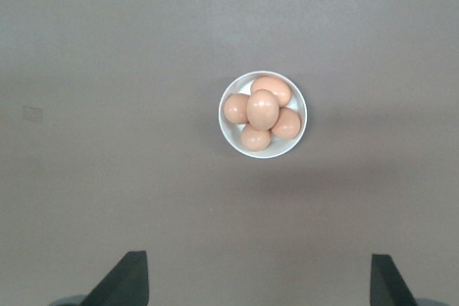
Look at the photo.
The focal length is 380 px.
Is the smooth tan-orange egg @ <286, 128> displaced by more than 3.6 centimetres from the gripper's pointing axis? Return JSON. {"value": false}
For the bowl @ <280, 147> to reach the location of the smooth tan-orange egg @ <286, 128>, what distances along the camera's left/right, up/down and forward/back are needed? Report lengths in centimeters. Use signs: + is right and up and forward. Return JSON. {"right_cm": 1.0, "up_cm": 2.6, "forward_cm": -1.8}
